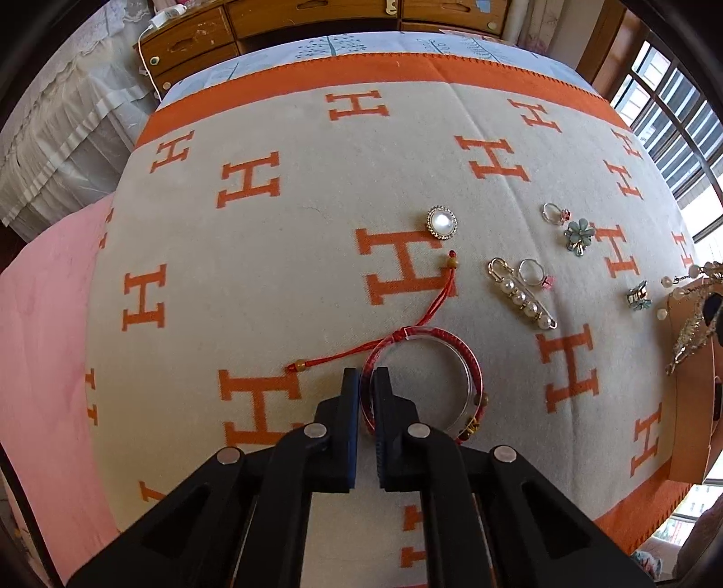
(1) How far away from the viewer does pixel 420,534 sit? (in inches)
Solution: ~4.2 in
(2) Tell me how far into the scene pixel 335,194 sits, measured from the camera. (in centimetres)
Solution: ~15.7 cm
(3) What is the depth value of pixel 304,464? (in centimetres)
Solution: ~6.4 cm
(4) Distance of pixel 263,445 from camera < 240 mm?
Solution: yes
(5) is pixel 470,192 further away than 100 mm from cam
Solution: yes
